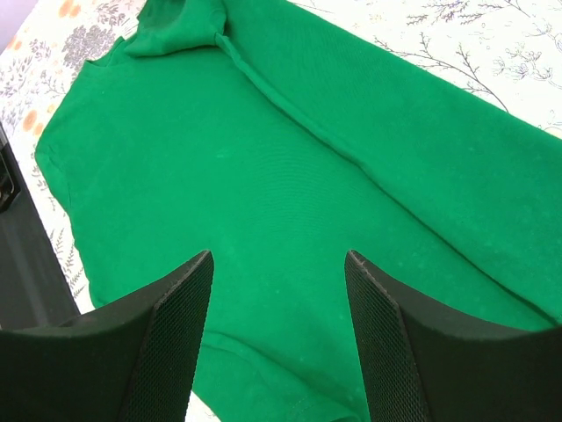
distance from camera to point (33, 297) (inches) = 17
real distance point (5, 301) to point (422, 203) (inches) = 21
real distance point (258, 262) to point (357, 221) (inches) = 4
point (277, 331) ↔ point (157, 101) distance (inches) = 12
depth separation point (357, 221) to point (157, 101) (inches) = 6
